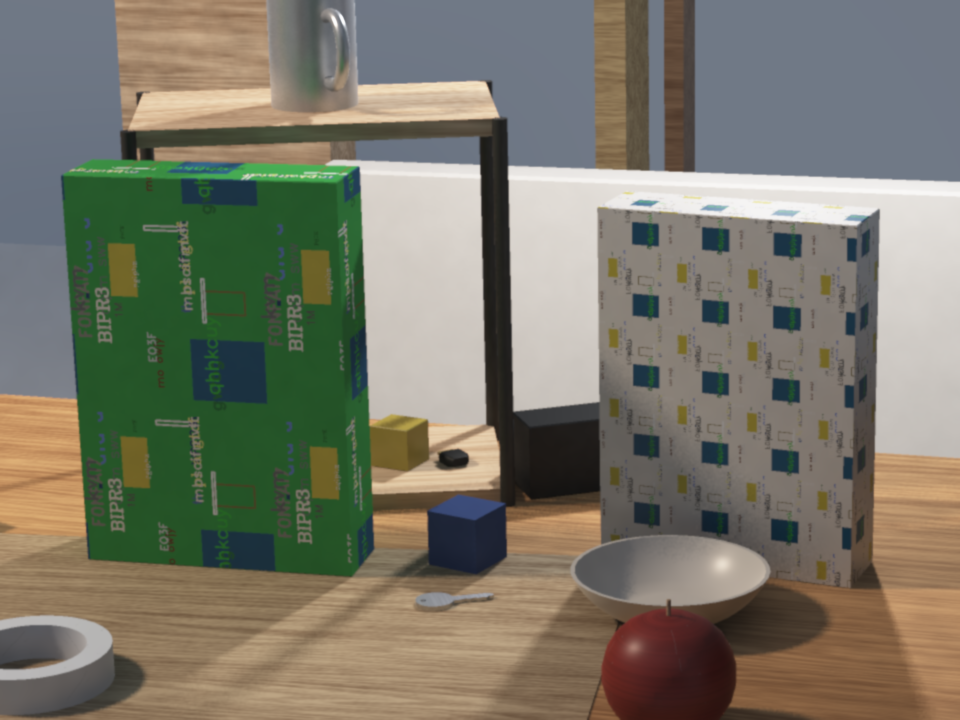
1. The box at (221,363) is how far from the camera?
about 1.77 metres
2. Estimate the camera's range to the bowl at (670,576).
about 1.75 metres
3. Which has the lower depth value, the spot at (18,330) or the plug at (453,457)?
the plug at (453,457)
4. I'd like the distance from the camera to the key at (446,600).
about 1.74 metres
